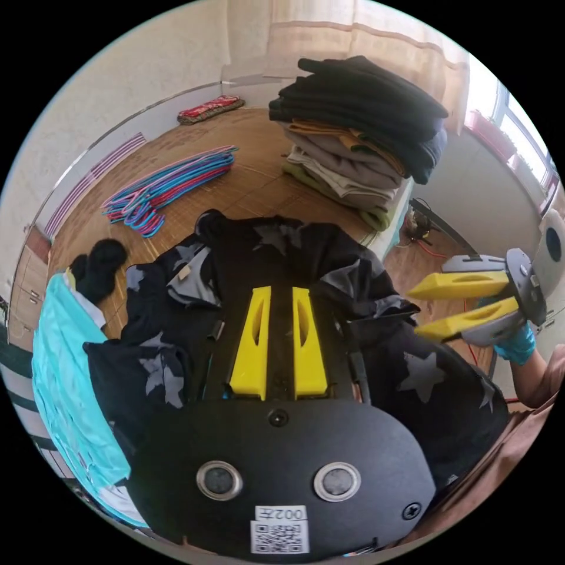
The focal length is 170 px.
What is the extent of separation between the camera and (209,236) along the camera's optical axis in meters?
0.277

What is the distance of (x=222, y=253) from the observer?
264 mm

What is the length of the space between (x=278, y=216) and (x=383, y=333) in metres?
0.271

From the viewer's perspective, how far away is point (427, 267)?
36.43 inches

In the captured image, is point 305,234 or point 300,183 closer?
point 305,234

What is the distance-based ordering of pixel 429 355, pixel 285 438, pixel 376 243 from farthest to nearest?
pixel 376 243
pixel 429 355
pixel 285 438

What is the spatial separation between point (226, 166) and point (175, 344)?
468 mm

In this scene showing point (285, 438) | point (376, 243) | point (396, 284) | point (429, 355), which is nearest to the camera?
point (285, 438)

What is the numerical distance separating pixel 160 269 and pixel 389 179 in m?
0.460

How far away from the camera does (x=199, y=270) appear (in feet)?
0.847

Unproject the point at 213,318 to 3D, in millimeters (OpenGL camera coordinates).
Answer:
(-102, -43, -219)

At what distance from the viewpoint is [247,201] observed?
0.352 m

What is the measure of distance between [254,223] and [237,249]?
0.070 metres

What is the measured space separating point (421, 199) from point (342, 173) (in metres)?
1.376

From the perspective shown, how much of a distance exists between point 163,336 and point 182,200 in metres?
0.371

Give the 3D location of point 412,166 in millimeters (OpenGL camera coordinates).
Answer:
(198, 189, -173)

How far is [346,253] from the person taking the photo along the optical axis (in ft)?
0.777

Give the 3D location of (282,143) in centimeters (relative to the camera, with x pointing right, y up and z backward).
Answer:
(-1.4, 57.6, -51.7)

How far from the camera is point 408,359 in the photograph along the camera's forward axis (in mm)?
182

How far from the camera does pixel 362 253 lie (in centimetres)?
24.3

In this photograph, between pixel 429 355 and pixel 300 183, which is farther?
pixel 300 183

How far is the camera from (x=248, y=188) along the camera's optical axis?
14.85 inches

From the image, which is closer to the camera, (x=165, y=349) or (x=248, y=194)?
(x=165, y=349)
